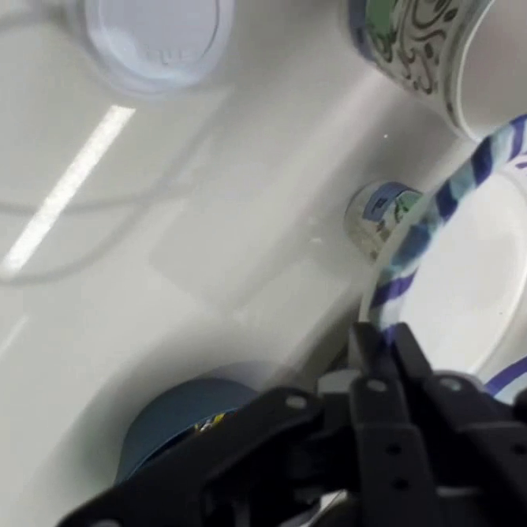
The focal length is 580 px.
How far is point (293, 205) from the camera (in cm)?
42.6
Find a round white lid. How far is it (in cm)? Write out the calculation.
Pixel: (158, 38)
Endpoints: (93, 47), (226, 47)
Size in the image = 226 − 93 = 133 px
True size ≈ 7.1 cm
Depth = focal length × true size ÷ size in the image = 580 × 7.1 ÷ 133 = 31.0 cm
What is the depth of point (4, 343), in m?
0.379
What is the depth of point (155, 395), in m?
0.469
